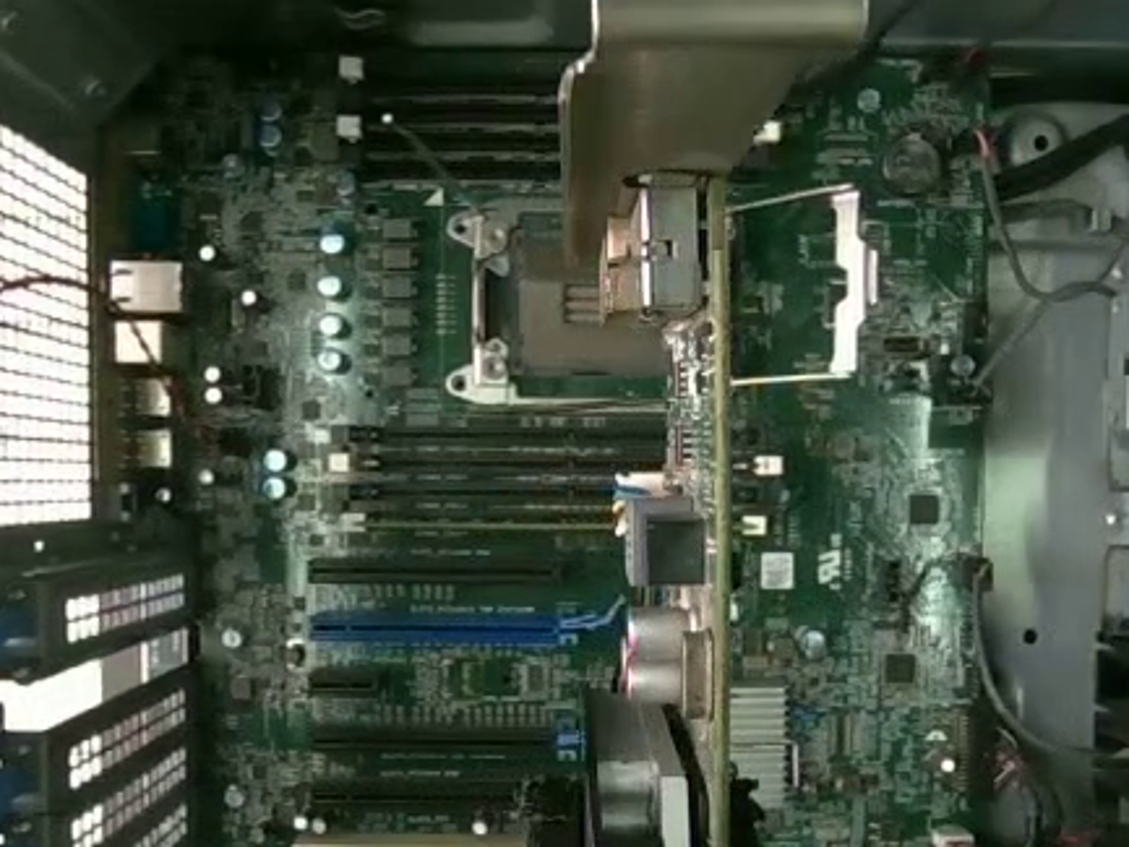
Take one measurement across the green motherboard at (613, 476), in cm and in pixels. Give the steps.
Physical span: about 28.5 cm
Edge pixels: (193, 492), (978, 464)
Apparent span = sqrt((978 - 193)^2 + (492 - 464)^2) = 785 px
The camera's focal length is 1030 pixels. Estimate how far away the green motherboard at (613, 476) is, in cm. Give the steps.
Distance = focal length * physical span / apparent span = 1030 * 28.5 / 785 = 37.4 cm
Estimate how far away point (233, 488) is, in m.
0.37
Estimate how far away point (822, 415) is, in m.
0.37
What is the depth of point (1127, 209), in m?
0.38
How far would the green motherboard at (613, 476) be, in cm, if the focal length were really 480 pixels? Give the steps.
Distance = focal length * physical span / apparent span = 480 * 28.5 / 785 = 17.4 cm
